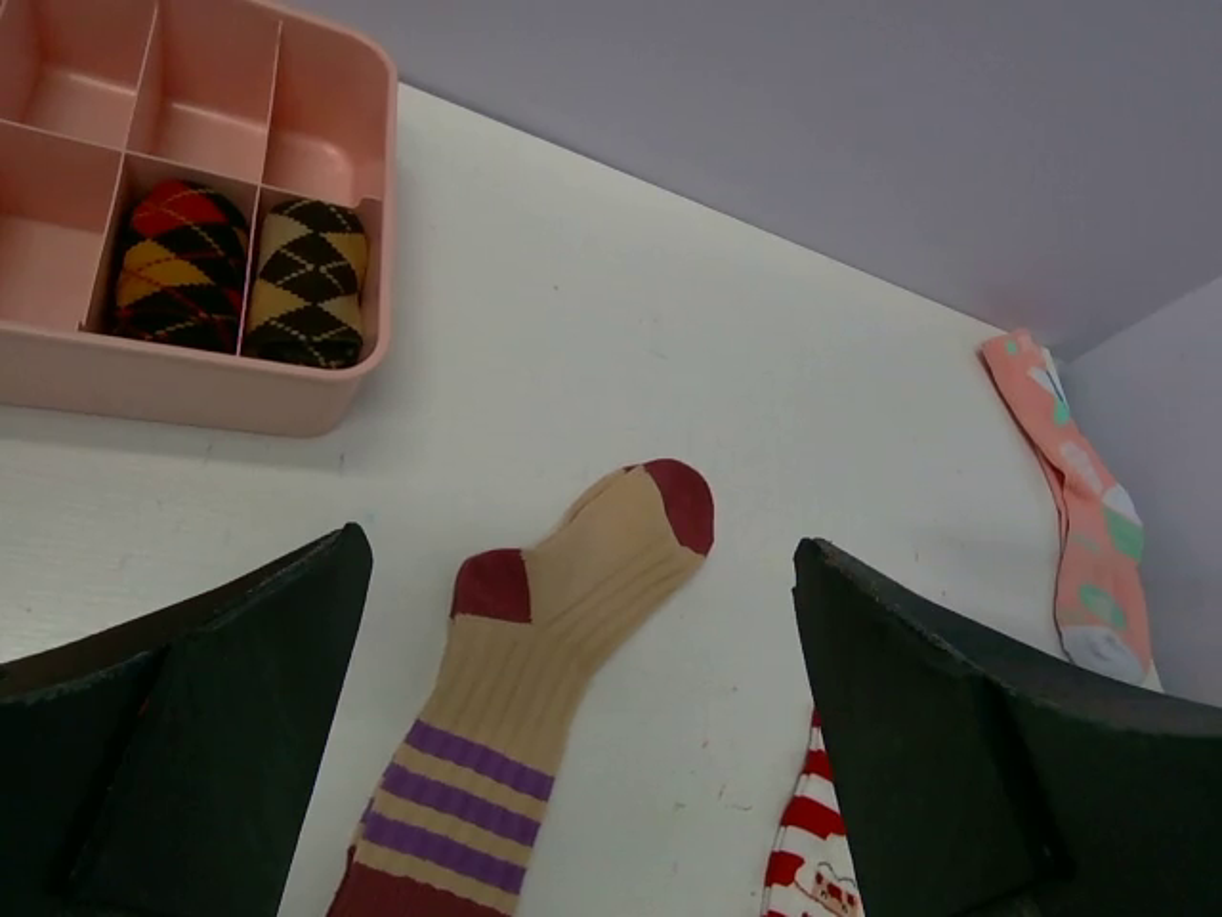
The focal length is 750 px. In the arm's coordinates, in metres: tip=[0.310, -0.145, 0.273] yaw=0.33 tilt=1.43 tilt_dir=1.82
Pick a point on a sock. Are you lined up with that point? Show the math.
Sock: at (302, 319)
Where the gripper would land if lowered straight down: (332, 743)
Offset right in the picture ≈ -0.061 m
Offset up in the picture ≈ 0.177 m
Picture right, in the arm's axes = (cos(yaw), sin(yaw)) = (cos(0.33), sin(0.33)) = (0.946, 0.324)
Picture up, in the arm's axes = (-sin(yaw), cos(yaw)) = (-0.324, 0.946)
Move = offset right × picture right + offset up × picture up = -0.061 × (0.946, 0.324) + 0.177 × (-0.324, 0.946) = (-0.115, 0.148) m
Target = tip + move = (0.310, -0.145) + (-0.115, 0.148) = (0.195, 0.003) m
Distance to move = √((-0.115)² + 0.148²) = 0.187 m
Lined up (within 0.02 m)? 0.187 ≥ 0.02, so no
